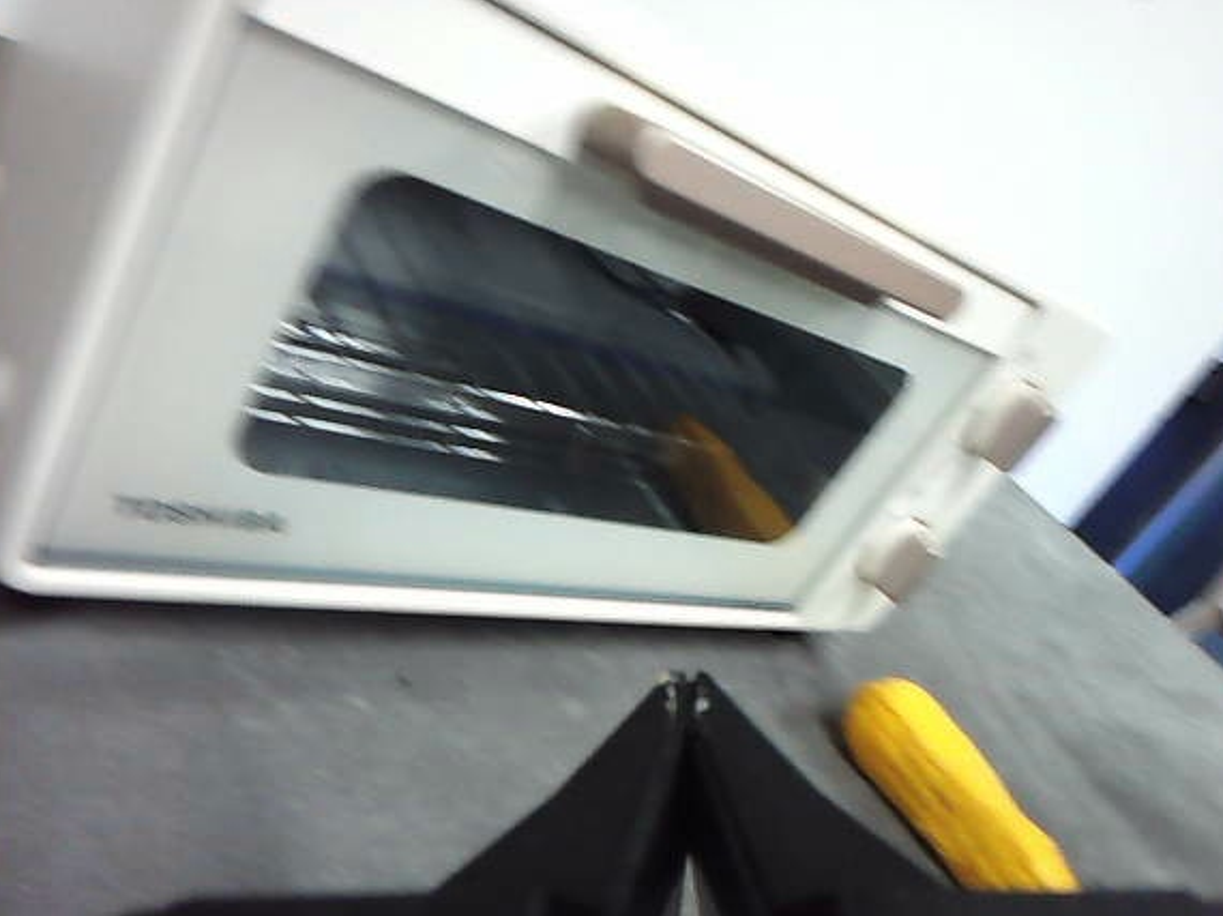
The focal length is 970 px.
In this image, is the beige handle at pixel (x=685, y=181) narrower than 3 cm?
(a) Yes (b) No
(a)
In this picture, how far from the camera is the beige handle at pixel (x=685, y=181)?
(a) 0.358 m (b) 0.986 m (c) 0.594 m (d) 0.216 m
(d)
